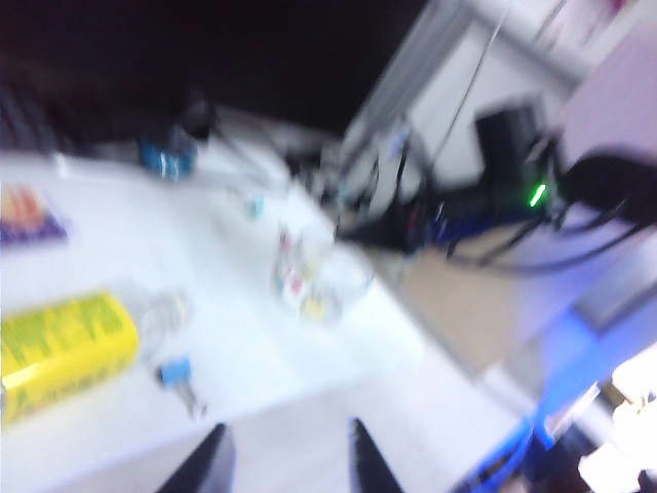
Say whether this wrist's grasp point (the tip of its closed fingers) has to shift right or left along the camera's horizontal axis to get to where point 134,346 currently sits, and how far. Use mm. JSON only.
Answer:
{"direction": "left", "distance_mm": 128}

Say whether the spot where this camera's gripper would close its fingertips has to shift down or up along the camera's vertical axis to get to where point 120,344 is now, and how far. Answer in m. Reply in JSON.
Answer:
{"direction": "down", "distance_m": 0.025}

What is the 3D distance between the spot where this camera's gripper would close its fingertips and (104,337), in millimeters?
246

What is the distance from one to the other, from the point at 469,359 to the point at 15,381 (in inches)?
24.29

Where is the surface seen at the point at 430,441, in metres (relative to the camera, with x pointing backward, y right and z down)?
(-0.569, 0.113, 0.235)

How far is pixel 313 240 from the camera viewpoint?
65.3cm

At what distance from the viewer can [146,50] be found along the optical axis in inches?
18.93

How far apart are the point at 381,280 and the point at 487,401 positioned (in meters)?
0.249

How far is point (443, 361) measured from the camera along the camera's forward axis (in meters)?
0.720

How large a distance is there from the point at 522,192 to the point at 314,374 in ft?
0.845

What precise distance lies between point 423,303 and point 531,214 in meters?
0.375

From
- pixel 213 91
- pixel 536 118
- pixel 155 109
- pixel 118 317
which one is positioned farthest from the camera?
pixel 155 109

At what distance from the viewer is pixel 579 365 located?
74.3cm

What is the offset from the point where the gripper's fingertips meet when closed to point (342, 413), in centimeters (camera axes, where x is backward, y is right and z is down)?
(-42.7, 1.5, 14.7)

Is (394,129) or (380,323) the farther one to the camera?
(394,129)

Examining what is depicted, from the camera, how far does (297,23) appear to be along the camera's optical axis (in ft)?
1.818

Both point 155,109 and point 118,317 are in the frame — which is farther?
point 155,109

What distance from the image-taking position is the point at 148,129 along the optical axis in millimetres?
565

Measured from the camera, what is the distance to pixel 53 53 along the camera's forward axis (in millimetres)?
437

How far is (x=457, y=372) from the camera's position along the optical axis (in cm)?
71.8

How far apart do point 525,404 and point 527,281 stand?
0.227m

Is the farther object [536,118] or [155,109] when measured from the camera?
[155,109]

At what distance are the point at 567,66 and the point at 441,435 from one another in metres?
0.594

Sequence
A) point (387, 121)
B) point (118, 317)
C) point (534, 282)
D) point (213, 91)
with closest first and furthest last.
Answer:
point (118, 317), point (213, 91), point (534, 282), point (387, 121)

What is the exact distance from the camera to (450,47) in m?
0.856

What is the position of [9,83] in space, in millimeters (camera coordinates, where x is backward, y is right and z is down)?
(-495, -348, -175)

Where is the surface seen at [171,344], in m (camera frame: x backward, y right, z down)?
(-0.391, -0.138, 0.081)
